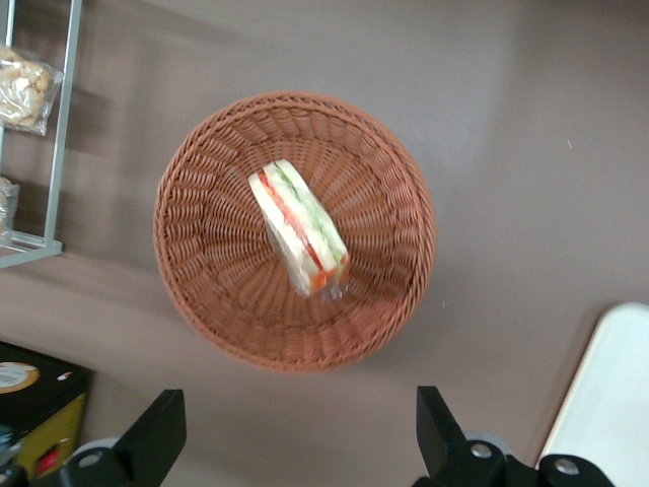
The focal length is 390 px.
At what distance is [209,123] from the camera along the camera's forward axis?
1.287 feet

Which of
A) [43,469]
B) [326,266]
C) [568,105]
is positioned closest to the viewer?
[326,266]

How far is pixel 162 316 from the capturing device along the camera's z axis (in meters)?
0.488

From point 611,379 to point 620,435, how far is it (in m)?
0.073

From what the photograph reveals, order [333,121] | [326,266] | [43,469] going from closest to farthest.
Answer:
1. [326,266]
2. [333,121]
3. [43,469]

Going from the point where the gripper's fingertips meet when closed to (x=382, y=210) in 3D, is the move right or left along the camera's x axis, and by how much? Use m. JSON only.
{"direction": "right", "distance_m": 0.073}

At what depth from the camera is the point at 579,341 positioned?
457 millimetres

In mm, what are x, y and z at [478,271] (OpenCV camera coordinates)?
(174, 25, 453)

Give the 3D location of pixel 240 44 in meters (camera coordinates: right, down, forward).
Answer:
(-0.096, -0.227, 0.432)

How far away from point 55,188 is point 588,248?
620 mm

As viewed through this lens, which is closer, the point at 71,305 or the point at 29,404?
the point at 29,404

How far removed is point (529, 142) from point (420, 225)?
16.2cm

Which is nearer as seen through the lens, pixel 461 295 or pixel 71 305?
pixel 461 295

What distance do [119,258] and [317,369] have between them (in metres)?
0.278

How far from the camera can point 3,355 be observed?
1.570 feet

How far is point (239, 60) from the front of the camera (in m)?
0.435

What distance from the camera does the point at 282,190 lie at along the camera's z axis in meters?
0.389

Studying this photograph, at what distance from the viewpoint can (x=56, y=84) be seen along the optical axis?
14.94 inches

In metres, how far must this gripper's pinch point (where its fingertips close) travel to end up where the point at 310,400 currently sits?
0.356

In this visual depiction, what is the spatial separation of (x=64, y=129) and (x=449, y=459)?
1.720 ft

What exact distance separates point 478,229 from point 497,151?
88mm

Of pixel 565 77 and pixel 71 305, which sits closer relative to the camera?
pixel 565 77

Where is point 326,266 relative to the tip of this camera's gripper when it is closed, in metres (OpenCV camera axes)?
(0.011, -0.038, 0.170)

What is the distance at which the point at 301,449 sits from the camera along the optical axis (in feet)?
1.653

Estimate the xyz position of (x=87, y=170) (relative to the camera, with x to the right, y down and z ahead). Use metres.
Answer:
(-0.286, -0.094, 0.466)

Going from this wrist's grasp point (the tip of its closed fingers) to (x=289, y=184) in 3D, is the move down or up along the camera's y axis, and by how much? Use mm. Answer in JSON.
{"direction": "up", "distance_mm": 118}

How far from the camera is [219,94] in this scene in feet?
1.449
